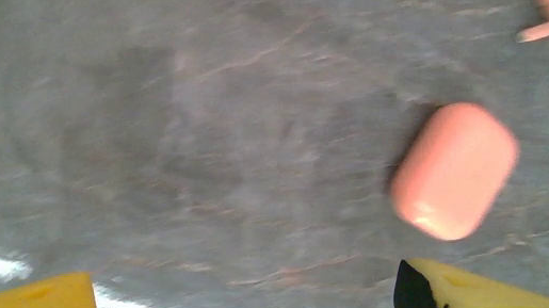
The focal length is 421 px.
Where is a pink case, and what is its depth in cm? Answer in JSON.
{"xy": [453, 170], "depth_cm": 18.1}
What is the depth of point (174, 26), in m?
0.167
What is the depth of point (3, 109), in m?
0.156
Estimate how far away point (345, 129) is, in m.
0.189
